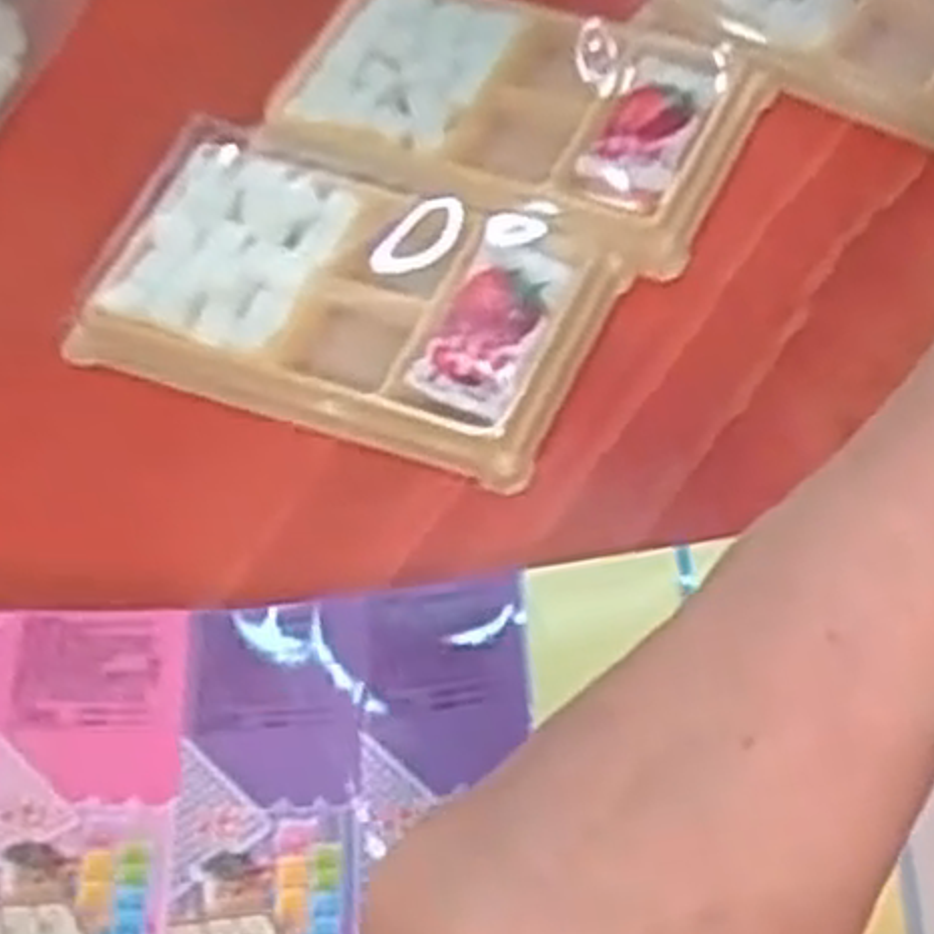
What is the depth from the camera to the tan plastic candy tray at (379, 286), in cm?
41.2
